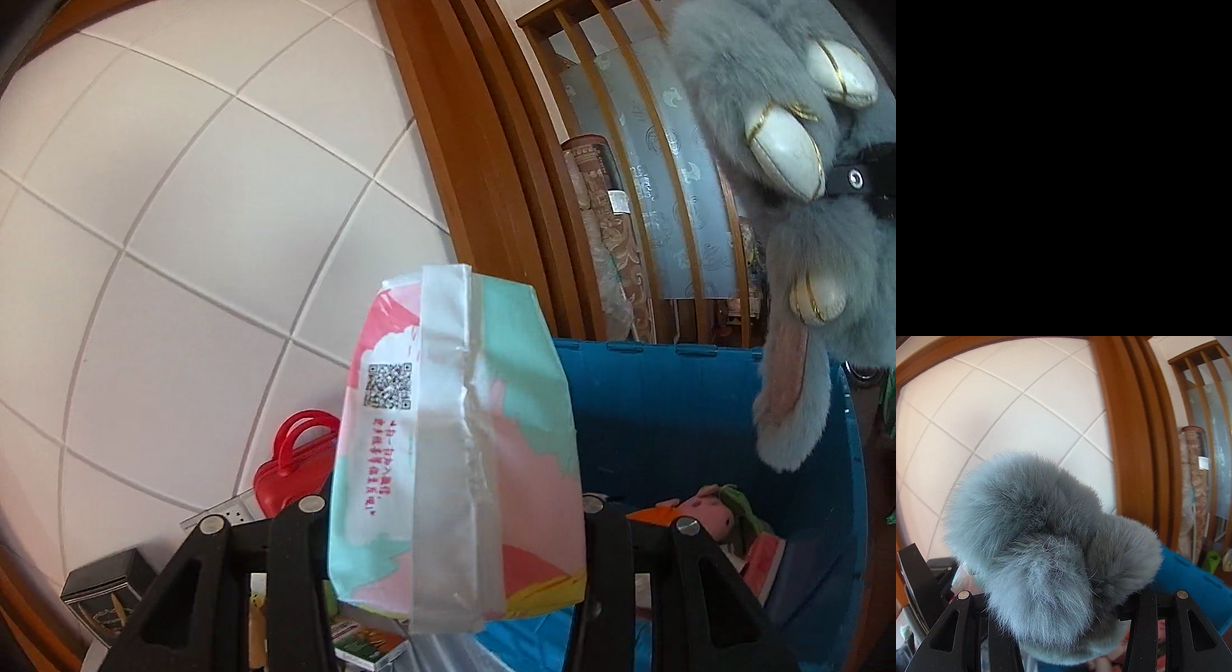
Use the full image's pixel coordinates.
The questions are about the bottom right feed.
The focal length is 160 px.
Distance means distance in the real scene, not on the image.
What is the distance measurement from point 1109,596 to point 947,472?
0.943 metres

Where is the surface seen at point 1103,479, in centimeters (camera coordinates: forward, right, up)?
(88.0, 22.2, 13.8)

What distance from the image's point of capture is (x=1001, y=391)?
0.671 metres

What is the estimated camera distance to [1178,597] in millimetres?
54

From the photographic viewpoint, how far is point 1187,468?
0.862 metres

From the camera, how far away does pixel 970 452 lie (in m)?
0.708

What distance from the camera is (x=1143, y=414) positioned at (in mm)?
690

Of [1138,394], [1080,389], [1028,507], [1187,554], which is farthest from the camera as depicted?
[1187,554]

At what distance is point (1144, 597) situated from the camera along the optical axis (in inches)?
2.40

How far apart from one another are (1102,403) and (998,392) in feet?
1.959

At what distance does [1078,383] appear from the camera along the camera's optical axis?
740 mm

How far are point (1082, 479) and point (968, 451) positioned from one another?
647 mm

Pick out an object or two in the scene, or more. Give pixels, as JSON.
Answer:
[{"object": "plush", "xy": [1048, 543]}]

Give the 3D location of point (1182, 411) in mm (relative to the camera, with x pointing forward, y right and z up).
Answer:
(927, 1006, 826)

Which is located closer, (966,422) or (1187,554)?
(966,422)

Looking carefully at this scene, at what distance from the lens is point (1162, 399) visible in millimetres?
694

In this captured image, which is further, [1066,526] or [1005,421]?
[1005,421]

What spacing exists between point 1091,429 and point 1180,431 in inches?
29.63
